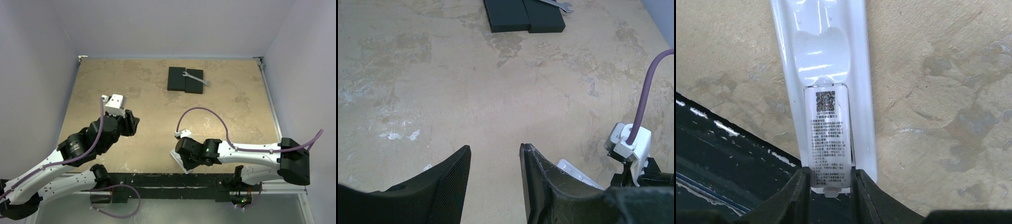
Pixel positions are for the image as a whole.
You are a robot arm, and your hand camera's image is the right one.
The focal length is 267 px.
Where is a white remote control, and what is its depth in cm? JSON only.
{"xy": [829, 139], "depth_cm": 14.1}
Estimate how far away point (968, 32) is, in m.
0.144
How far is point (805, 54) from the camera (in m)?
0.141
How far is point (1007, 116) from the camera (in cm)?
16.1
